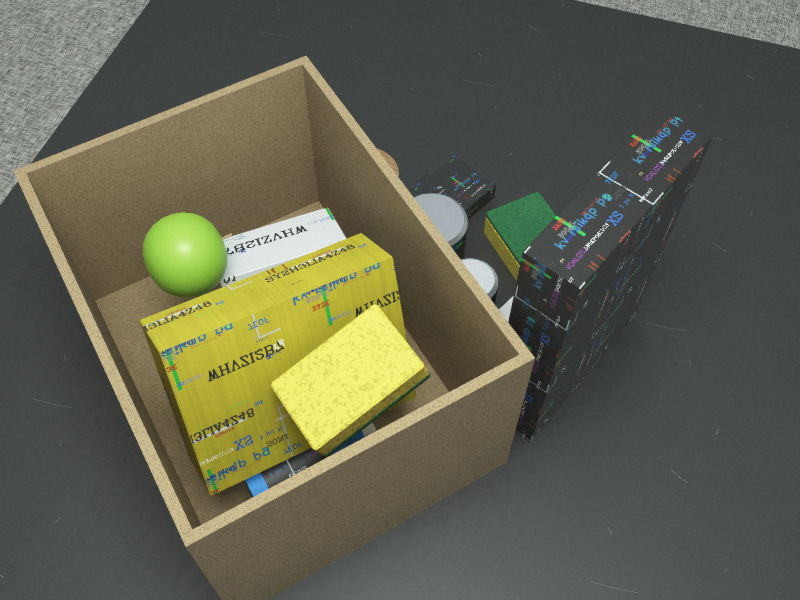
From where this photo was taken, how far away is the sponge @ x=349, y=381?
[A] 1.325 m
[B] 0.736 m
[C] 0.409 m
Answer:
[B]
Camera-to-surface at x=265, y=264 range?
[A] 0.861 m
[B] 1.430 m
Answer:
[A]
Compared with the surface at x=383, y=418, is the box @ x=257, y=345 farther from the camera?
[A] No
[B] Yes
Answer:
[A]
